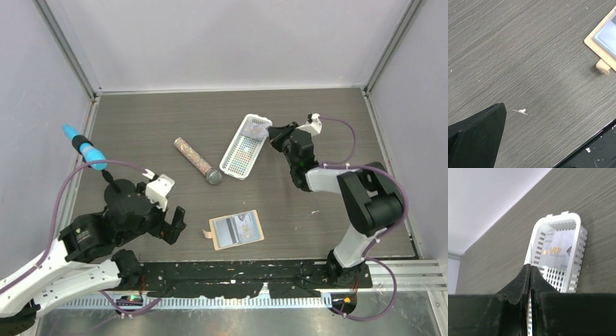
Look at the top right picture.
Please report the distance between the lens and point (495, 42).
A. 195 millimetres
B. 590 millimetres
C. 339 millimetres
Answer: C.
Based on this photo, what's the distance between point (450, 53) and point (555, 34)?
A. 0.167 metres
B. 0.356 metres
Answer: A.
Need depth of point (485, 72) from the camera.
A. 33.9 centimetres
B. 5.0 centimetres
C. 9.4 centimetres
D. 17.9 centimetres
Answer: A.
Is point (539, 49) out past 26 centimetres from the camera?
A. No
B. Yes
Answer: B.
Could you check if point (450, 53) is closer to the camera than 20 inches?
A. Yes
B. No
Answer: A.
